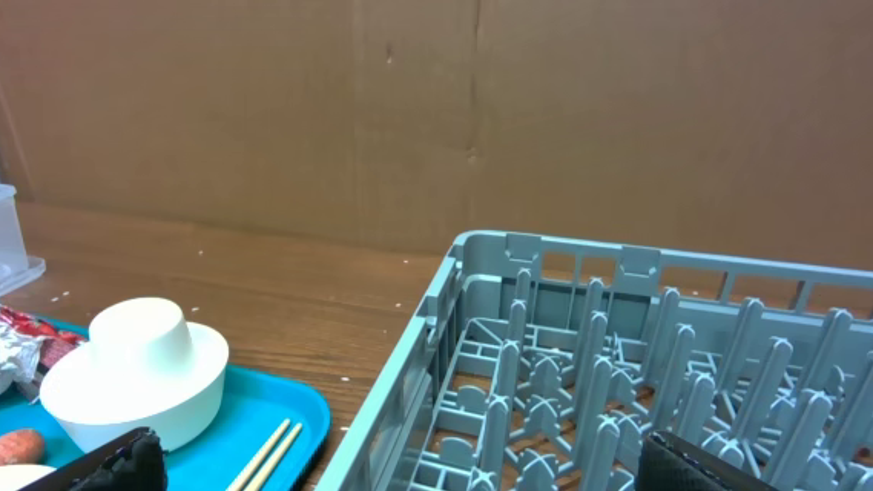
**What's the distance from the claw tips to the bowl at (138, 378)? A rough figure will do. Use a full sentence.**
The bowl at (138, 378) lies roughly 28 centimetres from the fingertips.

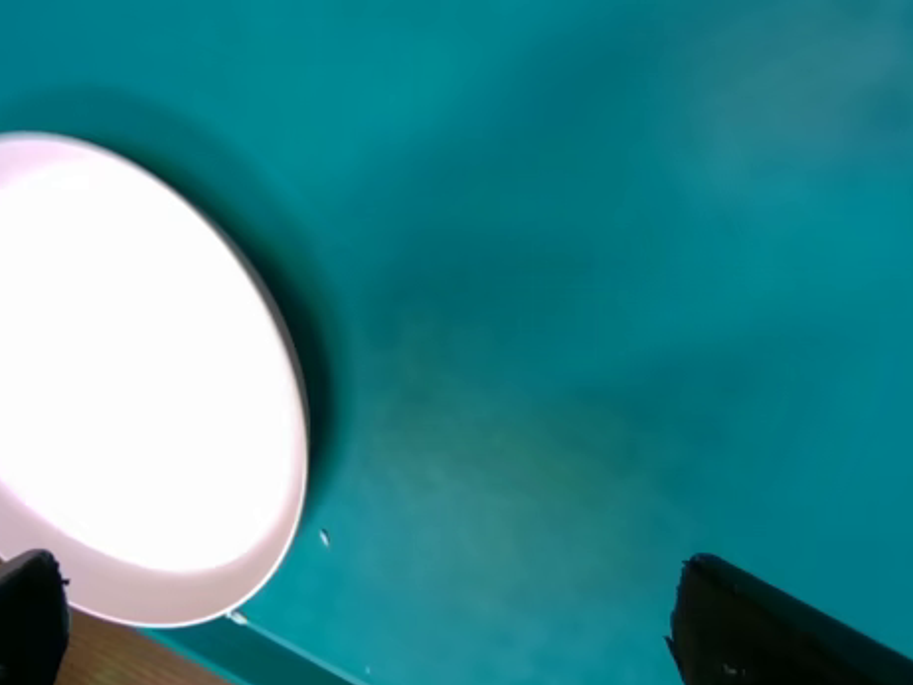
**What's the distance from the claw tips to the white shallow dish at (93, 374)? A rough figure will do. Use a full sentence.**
The white shallow dish at (93, 374) lies roughly 19 centimetres from the fingertips.

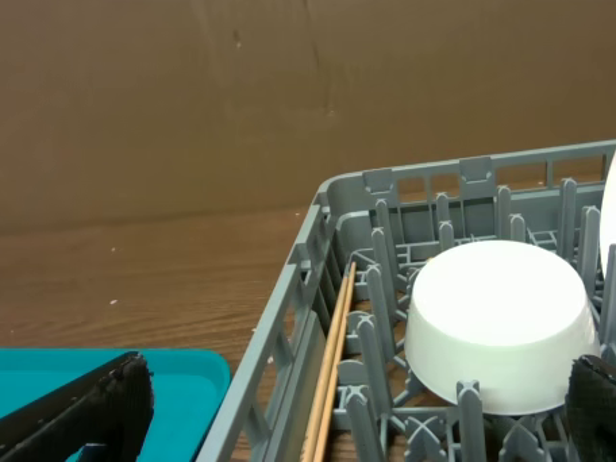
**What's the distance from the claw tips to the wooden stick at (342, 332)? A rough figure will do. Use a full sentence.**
The wooden stick at (342, 332) lies roughly 27 centimetres from the fingertips.

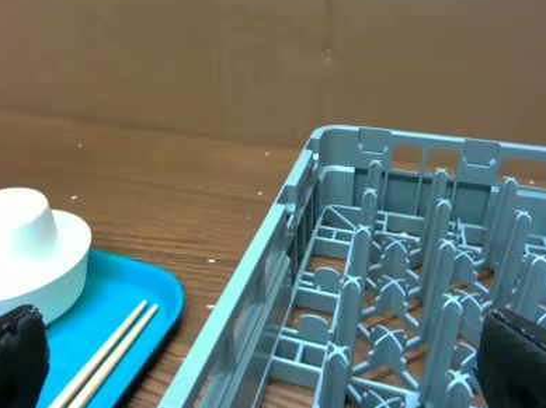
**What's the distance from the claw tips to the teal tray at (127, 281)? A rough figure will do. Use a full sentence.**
The teal tray at (127, 281) lies roughly 32 centimetres from the fingertips.

